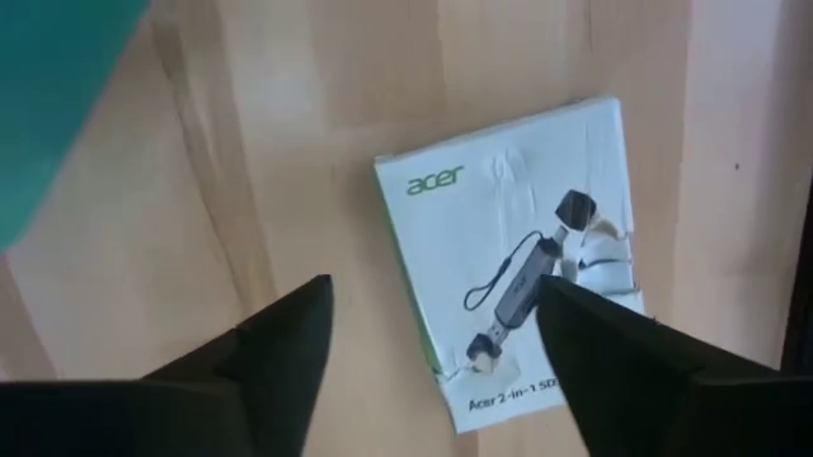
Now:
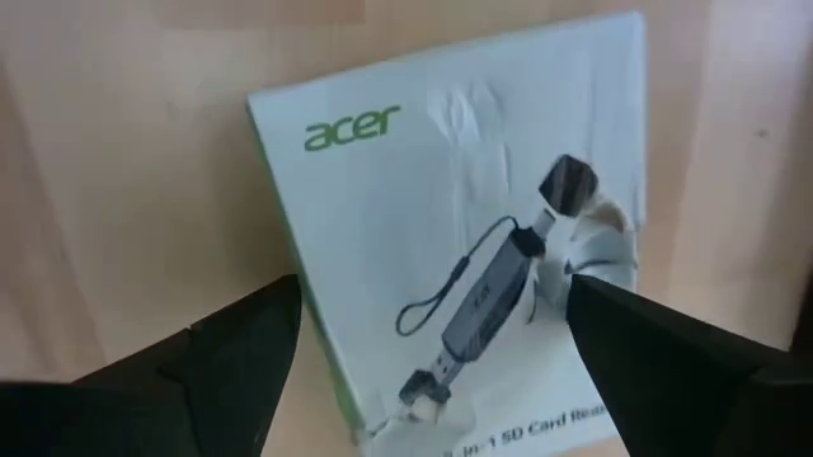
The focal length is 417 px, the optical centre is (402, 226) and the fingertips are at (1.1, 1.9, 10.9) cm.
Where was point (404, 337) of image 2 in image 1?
[469, 311]
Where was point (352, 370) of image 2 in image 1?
[434, 334]
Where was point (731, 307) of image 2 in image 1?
[726, 297]
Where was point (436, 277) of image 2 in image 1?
[489, 271]
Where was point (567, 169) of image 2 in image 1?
[573, 199]
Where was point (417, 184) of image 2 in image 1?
[475, 212]
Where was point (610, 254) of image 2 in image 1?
[611, 255]
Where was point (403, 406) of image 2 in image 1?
[469, 360]
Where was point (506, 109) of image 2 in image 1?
[530, 163]
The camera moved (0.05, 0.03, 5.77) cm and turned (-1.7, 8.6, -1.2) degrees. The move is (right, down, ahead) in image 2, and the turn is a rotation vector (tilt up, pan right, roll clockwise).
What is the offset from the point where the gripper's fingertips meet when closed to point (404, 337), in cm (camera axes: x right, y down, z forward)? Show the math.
Match in image 1: (469, 311)
Lens distortion: small
Corrected for the turn = (469, 311) rotated by (1.7, -8.6, 1.2) degrees = (404, 298)
Shift in y = 298 − 337 = -39 px
Pixels from centre = 298 − 226 = 72 px
Depth = (focal length × move down − pixels from centre × move ahead) ÷ shift = (417 × 0.03 − 72 × 5.77) ÷ (-39) = (12.51 − 415.44) ÷ (-39) = -402.93 ÷ (-39) = 10.3 cm
Right of the camera = (x − centre x) × depth ÷ focal length = (404 − 402) × 10.3 ÷ 417 = 0.0 cm
Down from the camera = (y − centre y) × depth ÷ focal length = (337 − 226) × 10.3 ÷ 417 = 2.7 cm
From the fingertips = (right, down, depth) − fingertips = (0.0, 2.7, 10.3) − (1.1, 1.9, 10.9) = (-1.1, 0.8, -0.6) cm
Between the fingers? yes
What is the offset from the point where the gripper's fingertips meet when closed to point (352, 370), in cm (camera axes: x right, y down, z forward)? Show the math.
Match in image 1: (434, 334)
Lens distortion: small
Corrected for the turn = (434, 334) rotated by (1.7, -8.6, 1.2) degrees = (369, 321)
Shift in y = 321 − 370 = -49 px
Pixels from centre = 321 − 226 = 95 px
Depth = (focal length × move down − pixels from centre × move ahead) ÷ shift = (417 × 0.03 − 95 × 5.77) ÷ (-49) = (12.51 − 548.15) ÷ (-49) = -535.64 ÷ (-49) = 10.9 cm
Right of the camera = (x − centre x) × depth ÷ focal length = (352 − 402) × 10.9 ÷ 417 = -1.3 cm
Down from the camera = (y − centre y) × depth ÷ focal length = (370 − 226) × 10.9 ÷ 417 = 3.8 cm
From the fingertips = (right, down, depth) − fingertips = (-1.3, 3.8, 10.9) − (1.1, 1.9, 10.9) = (-2.4, 1.9, 0.0) cm
Between the fingers? no
